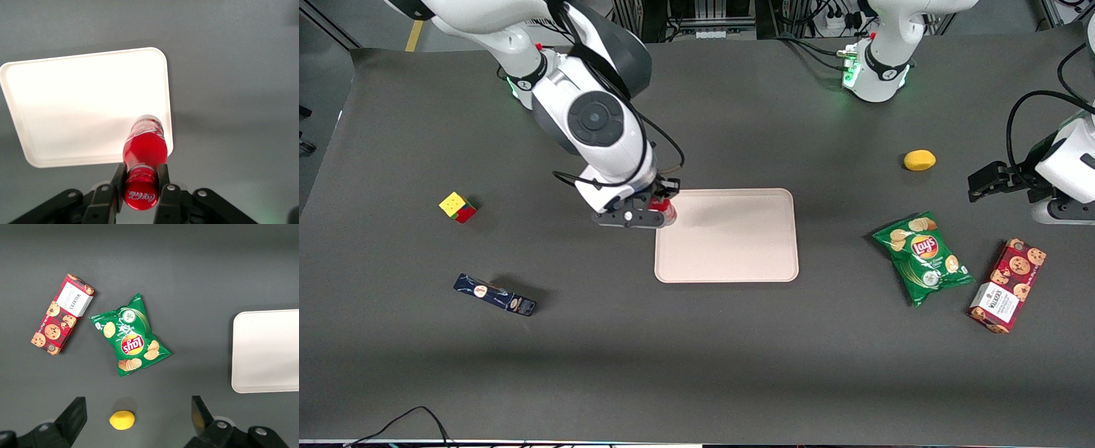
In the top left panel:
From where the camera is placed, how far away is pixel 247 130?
17.42 inches

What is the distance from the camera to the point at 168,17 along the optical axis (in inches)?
14.71

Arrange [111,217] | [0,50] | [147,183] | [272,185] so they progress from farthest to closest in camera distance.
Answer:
[272,185], [0,50], [147,183], [111,217]

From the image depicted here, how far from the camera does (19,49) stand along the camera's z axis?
1.302 ft

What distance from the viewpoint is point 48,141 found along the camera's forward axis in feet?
1.499

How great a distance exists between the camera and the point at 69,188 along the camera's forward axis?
0.499 metres

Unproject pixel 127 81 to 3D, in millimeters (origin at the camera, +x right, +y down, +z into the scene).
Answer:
(-56, -69, 411)

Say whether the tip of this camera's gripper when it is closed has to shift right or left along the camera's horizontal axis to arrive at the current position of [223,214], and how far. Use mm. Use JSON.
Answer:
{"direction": "right", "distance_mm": 43}

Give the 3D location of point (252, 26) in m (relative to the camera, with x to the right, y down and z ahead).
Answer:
(0.212, -0.181, 0.375)

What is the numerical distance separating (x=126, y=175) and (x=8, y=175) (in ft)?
1.712

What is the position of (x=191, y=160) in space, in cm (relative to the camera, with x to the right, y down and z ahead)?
(10.3, 12.4, 46.7)

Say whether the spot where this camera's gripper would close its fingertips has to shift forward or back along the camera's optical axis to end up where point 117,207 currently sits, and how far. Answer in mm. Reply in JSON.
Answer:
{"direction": "back", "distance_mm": 33}

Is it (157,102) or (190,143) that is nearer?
(157,102)

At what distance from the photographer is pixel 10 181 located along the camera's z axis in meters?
0.496

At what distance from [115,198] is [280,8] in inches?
18.30

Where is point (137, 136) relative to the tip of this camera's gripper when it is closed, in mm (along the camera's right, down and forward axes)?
(-6, -26, 47)

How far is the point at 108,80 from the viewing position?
1.348 feet

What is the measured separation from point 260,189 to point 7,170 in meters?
0.695

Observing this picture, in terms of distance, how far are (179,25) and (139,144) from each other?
29.7cm

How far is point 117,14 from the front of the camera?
373 millimetres

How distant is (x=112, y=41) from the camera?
1.276 ft

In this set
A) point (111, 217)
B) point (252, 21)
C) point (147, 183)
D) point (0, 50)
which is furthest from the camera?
point (0, 50)

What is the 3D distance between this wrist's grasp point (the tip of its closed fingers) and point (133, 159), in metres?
0.019

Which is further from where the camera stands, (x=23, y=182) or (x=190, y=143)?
(x=23, y=182)

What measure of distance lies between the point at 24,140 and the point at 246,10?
1.968 ft

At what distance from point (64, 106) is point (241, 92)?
0.419m
